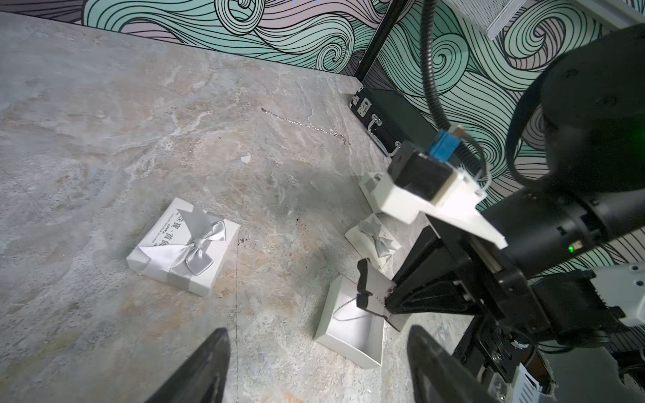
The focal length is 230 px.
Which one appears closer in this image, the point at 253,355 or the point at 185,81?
the point at 253,355

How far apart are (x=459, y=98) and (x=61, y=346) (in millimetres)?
871

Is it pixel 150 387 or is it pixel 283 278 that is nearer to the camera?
pixel 150 387

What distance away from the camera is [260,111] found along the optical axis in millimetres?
446

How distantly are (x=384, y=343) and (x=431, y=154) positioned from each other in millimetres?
248

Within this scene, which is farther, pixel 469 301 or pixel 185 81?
pixel 185 81

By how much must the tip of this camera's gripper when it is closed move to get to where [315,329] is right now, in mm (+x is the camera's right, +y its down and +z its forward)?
(-4, 87, 173)

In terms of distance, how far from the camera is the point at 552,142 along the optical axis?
0.150m

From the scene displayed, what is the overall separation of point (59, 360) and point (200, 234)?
12.8 centimetres

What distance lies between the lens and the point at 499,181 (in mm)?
628

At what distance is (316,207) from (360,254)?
0.329 feet

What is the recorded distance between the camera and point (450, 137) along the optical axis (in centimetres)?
15.0

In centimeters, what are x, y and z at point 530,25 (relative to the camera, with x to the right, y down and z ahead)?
(49.7, -39.4, 52.8)

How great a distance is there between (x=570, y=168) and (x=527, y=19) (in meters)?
0.636

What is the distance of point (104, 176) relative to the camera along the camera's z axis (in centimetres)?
25.8

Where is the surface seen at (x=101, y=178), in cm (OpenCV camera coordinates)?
(-24.4, -2.9, 25.5)

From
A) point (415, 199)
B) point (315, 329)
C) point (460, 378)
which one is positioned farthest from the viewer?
point (315, 329)

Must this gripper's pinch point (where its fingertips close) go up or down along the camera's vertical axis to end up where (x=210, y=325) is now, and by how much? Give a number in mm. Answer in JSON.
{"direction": "down", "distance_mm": 62}

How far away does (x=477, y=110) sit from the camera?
2.073 ft

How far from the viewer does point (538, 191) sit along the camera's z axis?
0.577ft

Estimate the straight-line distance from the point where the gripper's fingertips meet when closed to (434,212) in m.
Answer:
0.112

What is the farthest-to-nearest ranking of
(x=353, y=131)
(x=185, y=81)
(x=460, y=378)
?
1. (x=353, y=131)
2. (x=185, y=81)
3. (x=460, y=378)

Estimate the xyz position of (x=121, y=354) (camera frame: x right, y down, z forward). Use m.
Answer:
(-0.165, 0.116, 0.188)

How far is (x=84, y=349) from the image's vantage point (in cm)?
18.1

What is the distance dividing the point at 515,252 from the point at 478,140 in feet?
1.976

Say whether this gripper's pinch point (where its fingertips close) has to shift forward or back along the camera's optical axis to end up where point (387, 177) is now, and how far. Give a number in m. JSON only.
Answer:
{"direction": "forward", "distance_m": 0.069}

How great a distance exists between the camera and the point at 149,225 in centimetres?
25.1
